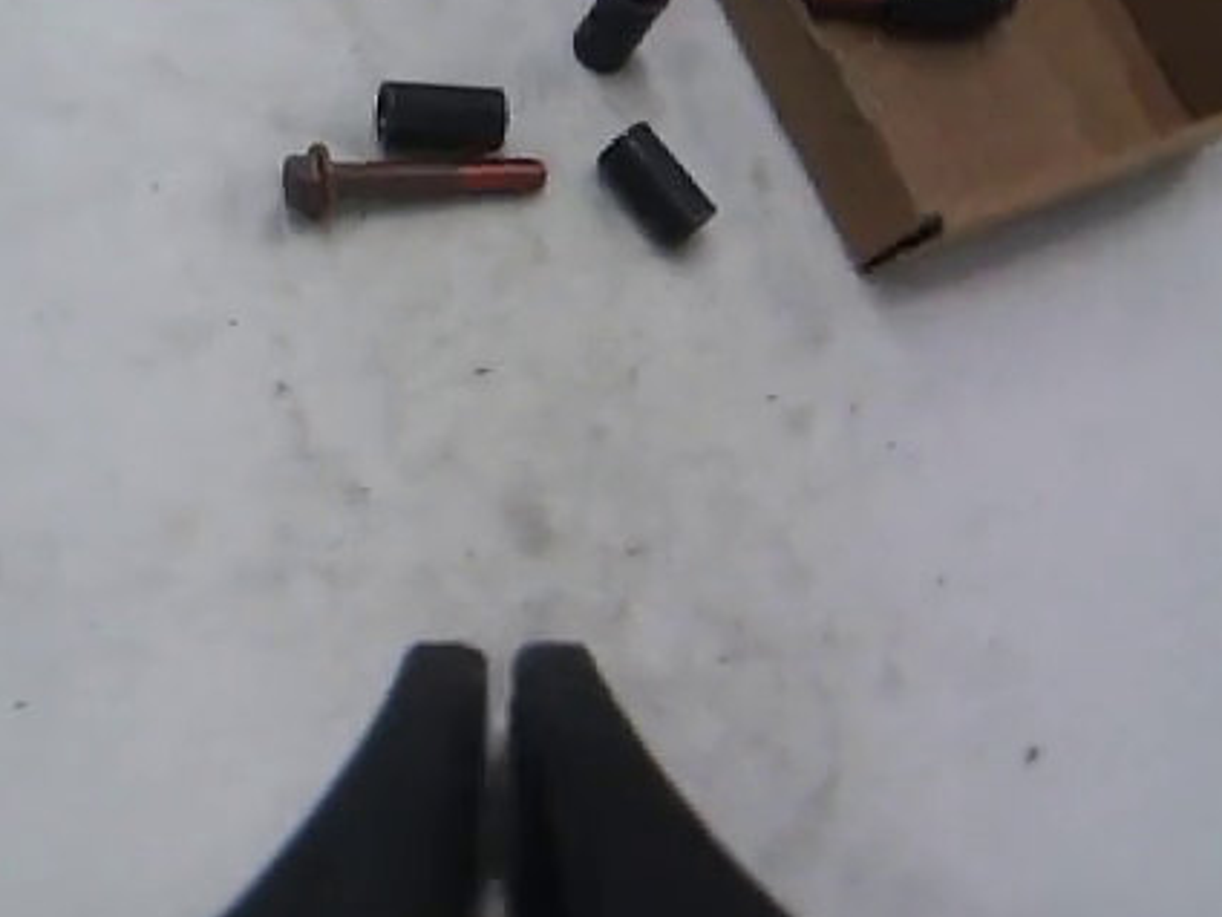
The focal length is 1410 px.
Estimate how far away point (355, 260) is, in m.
0.377
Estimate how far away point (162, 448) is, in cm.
34.6
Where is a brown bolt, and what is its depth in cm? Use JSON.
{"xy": [315, 180], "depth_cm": 36.4}
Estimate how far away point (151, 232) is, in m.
0.363
